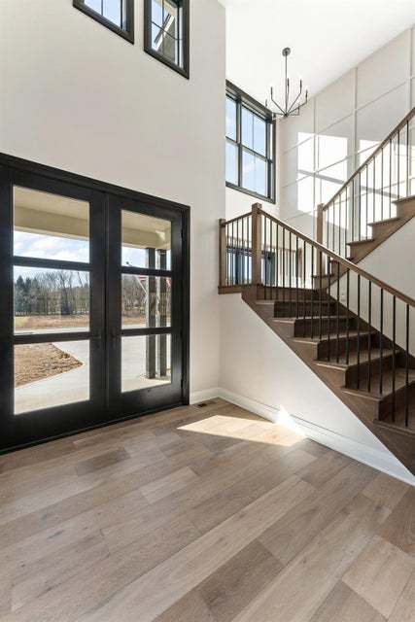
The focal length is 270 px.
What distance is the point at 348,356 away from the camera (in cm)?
247

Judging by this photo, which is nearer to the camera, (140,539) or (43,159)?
(140,539)

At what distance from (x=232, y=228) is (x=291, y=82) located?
13.7 feet

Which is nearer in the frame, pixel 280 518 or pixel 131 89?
pixel 280 518

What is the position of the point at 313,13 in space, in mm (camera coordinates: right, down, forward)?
(1636, -4601, 4207)

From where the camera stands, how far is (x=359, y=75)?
16.6ft

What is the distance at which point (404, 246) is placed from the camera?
304 cm

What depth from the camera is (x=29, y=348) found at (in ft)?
7.80

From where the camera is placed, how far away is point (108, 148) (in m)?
2.71

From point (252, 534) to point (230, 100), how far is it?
23.0 feet

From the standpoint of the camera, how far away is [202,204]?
3.49 m

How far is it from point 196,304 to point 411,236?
8.28 ft

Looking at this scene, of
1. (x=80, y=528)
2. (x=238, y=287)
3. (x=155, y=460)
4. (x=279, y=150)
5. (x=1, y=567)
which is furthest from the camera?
(x=279, y=150)

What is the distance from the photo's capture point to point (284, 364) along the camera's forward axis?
2.78m

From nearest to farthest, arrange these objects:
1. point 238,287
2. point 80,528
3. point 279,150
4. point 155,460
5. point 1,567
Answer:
point 1,567 → point 80,528 → point 155,460 → point 238,287 → point 279,150

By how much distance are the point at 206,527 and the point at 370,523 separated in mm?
958

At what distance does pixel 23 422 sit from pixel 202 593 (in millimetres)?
1949

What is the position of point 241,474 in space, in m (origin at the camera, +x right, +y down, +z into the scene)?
(0.25, 1.21, 2.01)

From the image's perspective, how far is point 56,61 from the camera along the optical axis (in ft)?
7.96

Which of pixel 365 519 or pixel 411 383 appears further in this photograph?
pixel 411 383

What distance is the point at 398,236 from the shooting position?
3.10m

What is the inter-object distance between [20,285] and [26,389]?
35.7 inches

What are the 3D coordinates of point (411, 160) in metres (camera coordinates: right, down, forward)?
(3.23, -2.38, 4.31)
